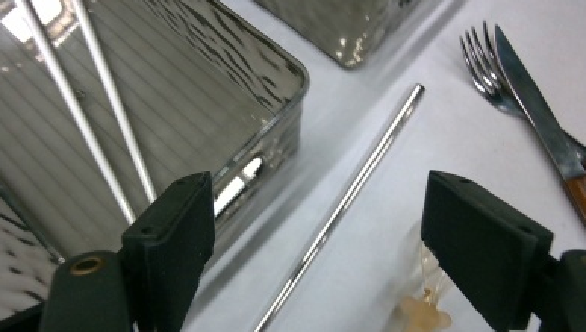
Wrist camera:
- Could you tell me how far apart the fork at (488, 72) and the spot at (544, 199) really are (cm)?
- 8.6 centimetres
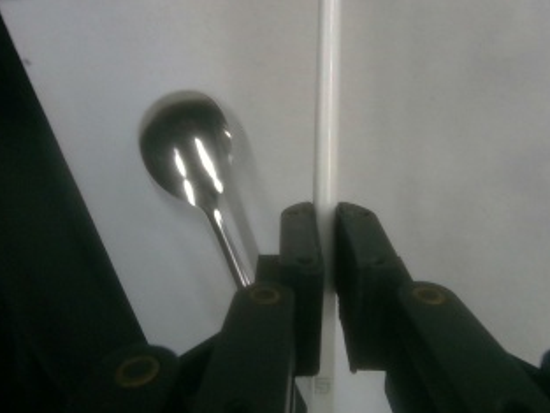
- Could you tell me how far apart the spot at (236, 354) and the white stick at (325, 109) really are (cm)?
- 5.6 centimetres
